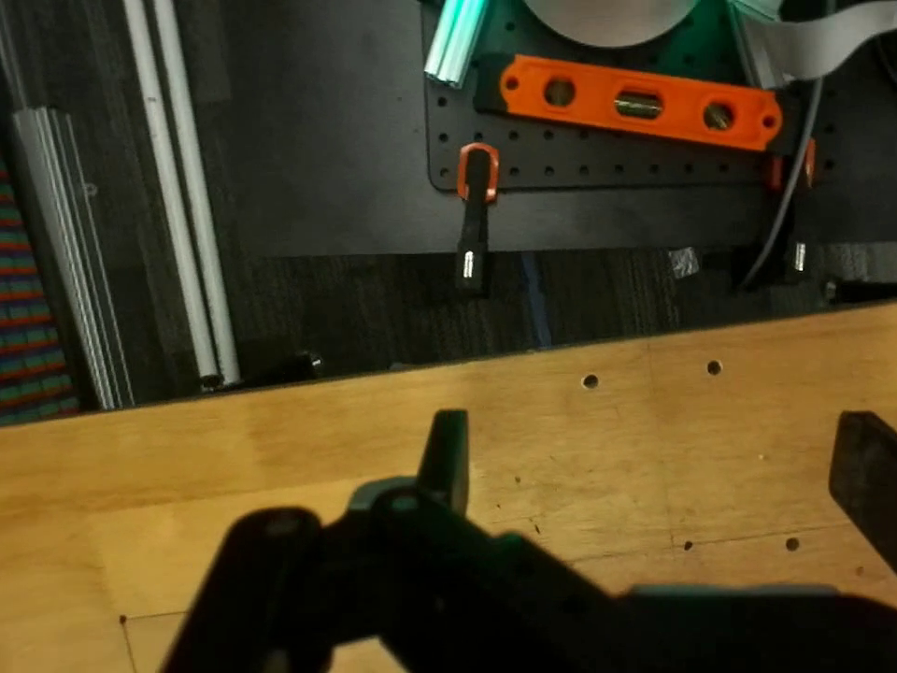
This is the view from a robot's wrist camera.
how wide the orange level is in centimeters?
4.0
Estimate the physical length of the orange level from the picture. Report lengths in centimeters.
21.8
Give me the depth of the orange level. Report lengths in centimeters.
47.4
